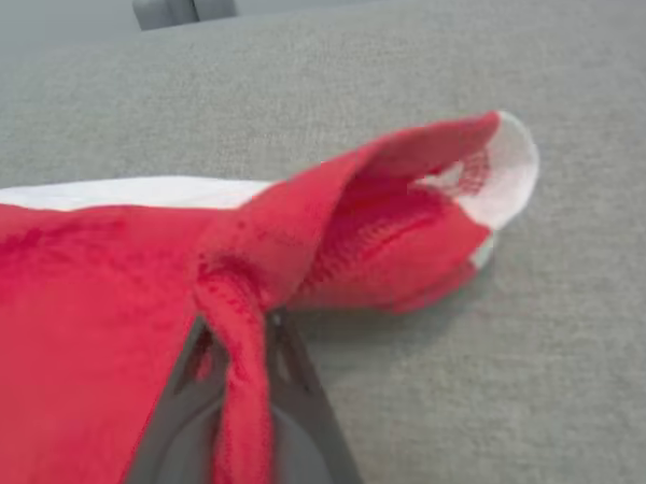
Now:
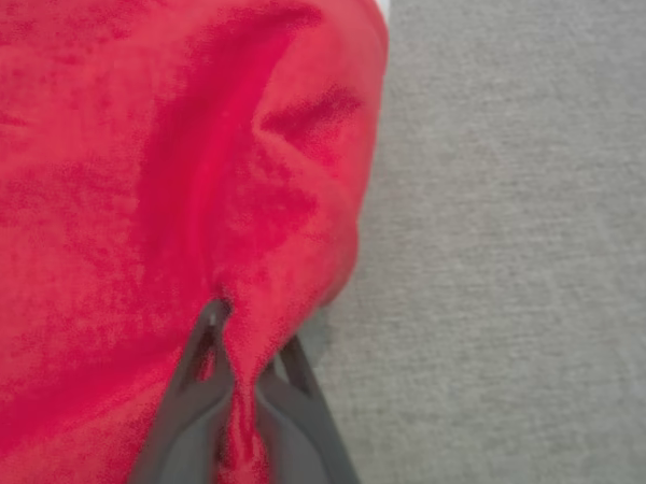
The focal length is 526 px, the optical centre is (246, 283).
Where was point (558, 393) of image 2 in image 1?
out of view
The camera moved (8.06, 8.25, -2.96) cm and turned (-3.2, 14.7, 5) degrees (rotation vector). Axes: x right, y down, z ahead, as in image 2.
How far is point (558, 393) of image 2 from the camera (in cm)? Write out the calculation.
In image 1: out of view, so can't triangulate
Estimated depth ≈ 11.3 cm
